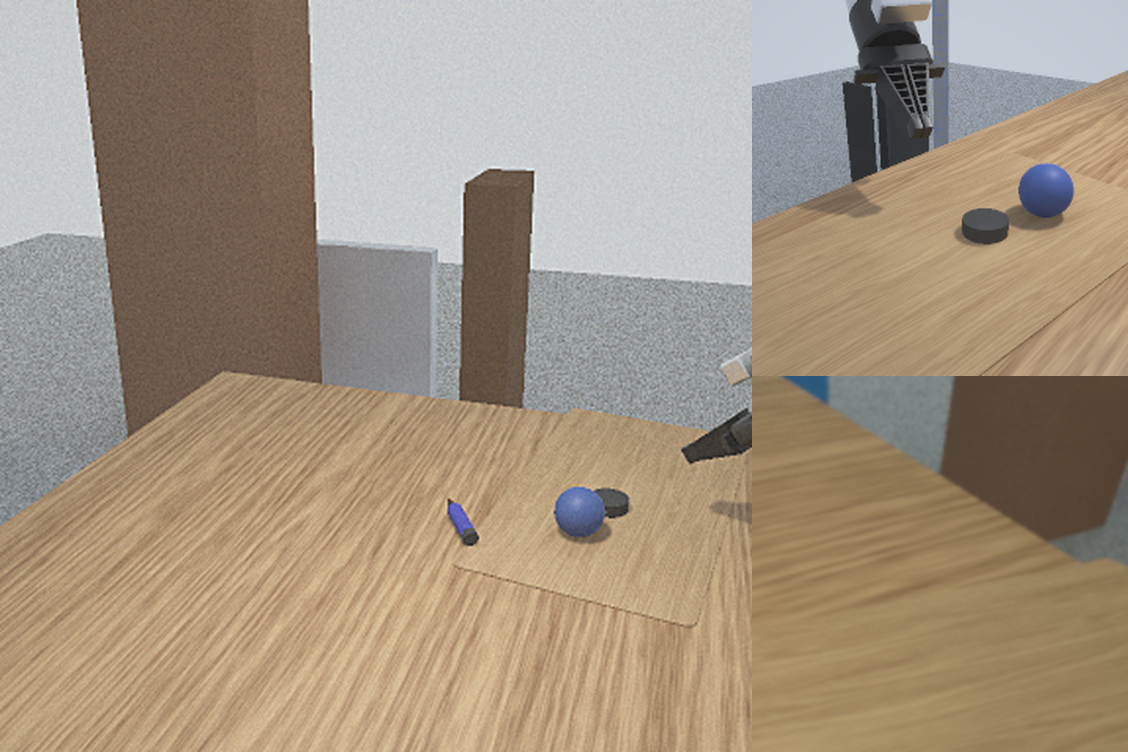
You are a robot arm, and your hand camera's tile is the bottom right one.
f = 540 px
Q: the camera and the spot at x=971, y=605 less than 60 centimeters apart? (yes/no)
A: yes
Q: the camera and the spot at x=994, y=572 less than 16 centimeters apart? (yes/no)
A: no
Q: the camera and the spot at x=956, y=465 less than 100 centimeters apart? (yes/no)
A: no
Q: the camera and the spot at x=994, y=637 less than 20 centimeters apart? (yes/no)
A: no
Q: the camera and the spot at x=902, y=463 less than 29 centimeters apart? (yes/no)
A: no
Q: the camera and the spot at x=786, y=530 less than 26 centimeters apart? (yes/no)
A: no
